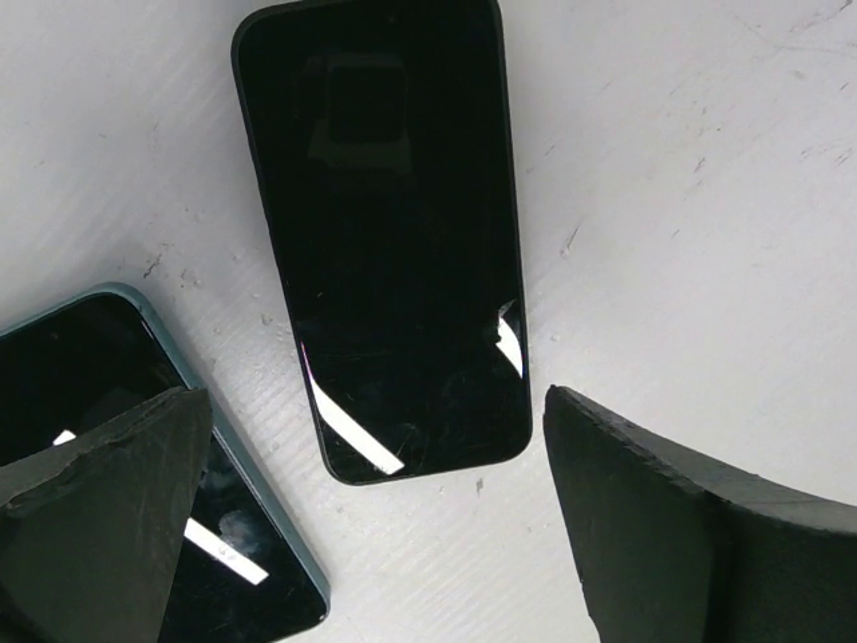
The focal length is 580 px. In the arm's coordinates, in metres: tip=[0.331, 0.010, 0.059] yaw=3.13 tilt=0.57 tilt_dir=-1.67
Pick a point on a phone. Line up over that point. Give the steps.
Phone: at (370, 77)
Going straight down, the gripper lands at: (368, 349)
Error right in the picture: about 0.001 m
Error up in the picture: about 0.080 m
Picture right, in the arm's axes = (cos(yaw), sin(yaw)) = (cos(3.13), sin(3.13)) = (-1.000, 0.012)
Picture up, in the arm's axes = (-sin(yaw), cos(yaw)) = (-0.012, -1.000)
Move = error right * picture right + error up * picture up = 0.001 * (-1.000, 0.012) + 0.080 * (-0.012, -1.000) = (-0.002, -0.080) m
Goal = tip + move = (0.331, 0.010) + (-0.002, -0.080) = (0.329, -0.070) m
Distance to move = sqrt((-0.002)^2 + (-0.080)^2) = 0.080 m
Already lined up (within 0.02 m)? 0.080 >= 0.02, so no
